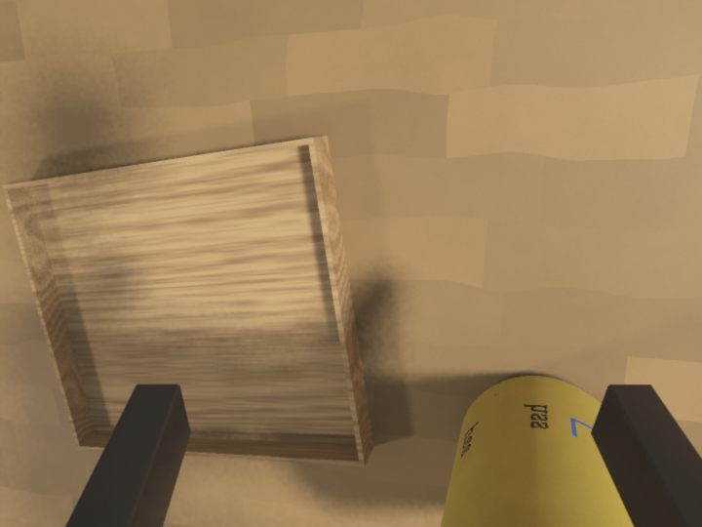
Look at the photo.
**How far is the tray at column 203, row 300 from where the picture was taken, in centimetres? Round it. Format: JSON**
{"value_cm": 27}

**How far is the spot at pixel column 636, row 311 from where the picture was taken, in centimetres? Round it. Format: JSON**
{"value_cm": 21}

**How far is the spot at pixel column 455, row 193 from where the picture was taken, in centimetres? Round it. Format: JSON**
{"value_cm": 22}

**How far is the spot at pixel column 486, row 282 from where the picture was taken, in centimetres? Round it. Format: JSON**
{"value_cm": 23}

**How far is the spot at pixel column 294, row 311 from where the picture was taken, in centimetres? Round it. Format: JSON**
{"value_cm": 26}

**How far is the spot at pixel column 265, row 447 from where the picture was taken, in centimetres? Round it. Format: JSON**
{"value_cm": 27}

